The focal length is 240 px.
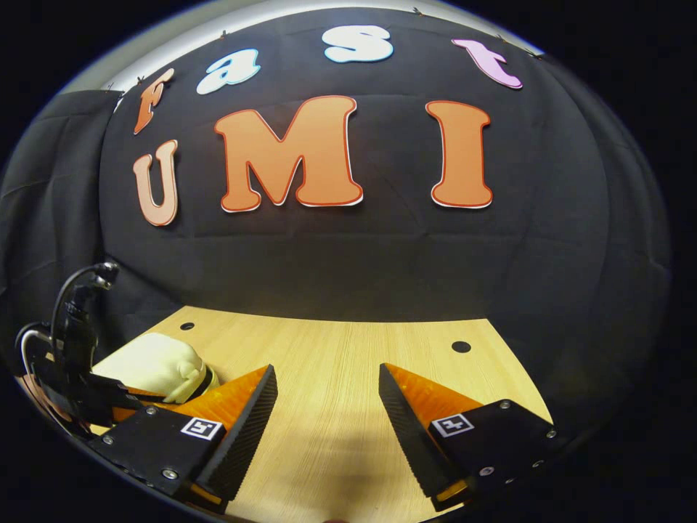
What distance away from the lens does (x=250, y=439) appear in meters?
0.07

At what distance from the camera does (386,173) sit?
458mm

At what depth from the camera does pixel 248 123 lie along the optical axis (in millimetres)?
423

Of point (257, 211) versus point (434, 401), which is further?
point (257, 211)

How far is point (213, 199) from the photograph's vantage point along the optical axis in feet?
1.69

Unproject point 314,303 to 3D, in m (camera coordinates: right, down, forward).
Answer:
(-0.095, 0.134, 0.640)

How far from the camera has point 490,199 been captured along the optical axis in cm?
45.4

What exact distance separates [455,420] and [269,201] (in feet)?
1.79

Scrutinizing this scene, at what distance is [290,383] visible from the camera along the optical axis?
0.42 m

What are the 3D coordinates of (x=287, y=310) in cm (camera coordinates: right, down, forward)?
(-17.7, 16.4, 66.4)

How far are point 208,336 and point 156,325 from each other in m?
0.25

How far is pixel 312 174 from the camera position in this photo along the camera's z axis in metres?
0.47

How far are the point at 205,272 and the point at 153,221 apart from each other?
27.6 cm

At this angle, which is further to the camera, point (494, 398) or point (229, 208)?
point (229, 208)

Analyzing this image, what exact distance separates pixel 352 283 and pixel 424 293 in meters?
0.19

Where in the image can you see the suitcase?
[158,364]

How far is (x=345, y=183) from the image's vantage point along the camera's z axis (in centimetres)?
47.2

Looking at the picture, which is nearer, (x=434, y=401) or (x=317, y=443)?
(x=434, y=401)
